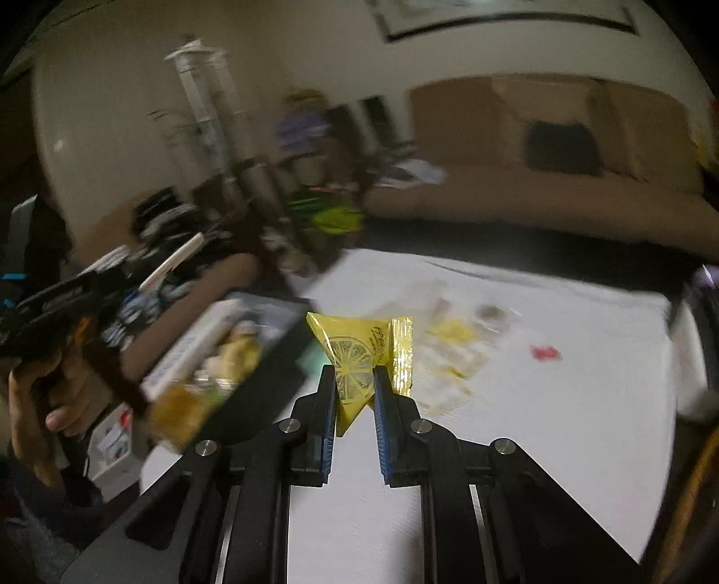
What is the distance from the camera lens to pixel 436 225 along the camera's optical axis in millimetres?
1096

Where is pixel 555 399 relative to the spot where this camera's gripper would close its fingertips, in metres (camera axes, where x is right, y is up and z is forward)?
(0.287, -0.108, 0.166)

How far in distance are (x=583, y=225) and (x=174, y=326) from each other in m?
1.499

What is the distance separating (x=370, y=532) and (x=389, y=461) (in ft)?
0.982

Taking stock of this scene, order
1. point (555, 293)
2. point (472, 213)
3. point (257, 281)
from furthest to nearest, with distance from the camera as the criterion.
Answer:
point (257, 281) > point (472, 213) > point (555, 293)

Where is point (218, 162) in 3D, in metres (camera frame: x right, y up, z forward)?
(-0.718, 0.726, 1.231)

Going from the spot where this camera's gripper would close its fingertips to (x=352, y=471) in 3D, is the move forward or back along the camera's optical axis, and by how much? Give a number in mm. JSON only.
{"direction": "forward", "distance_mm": 198}

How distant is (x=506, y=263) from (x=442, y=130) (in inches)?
35.28

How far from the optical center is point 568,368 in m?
0.319

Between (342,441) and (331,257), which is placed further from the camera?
(331,257)

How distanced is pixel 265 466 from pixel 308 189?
6.615ft

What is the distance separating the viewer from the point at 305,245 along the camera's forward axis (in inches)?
66.52

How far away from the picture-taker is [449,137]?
1.311 m

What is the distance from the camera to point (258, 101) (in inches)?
62.37

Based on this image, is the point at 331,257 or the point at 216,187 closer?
the point at 216,187

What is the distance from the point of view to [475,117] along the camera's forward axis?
114.5cm

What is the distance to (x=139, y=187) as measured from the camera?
45.03 inches

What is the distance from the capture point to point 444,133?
131.8 centimetres

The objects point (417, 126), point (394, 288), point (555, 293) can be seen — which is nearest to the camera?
point (555, 293)

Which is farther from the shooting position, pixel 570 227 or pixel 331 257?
pixel 331 257

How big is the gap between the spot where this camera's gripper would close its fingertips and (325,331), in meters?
0.051

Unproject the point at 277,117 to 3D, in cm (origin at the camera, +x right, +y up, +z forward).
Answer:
(-58.2, 138.8, 175.1)

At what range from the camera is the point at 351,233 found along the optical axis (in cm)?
156.0

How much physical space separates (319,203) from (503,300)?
1487 millimetres

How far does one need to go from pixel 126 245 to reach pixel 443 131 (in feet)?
6.063

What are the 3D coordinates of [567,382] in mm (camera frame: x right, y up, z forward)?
(320, -125, 304)

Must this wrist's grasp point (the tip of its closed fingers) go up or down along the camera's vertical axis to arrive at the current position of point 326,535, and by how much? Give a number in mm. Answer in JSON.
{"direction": "down", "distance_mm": 268}
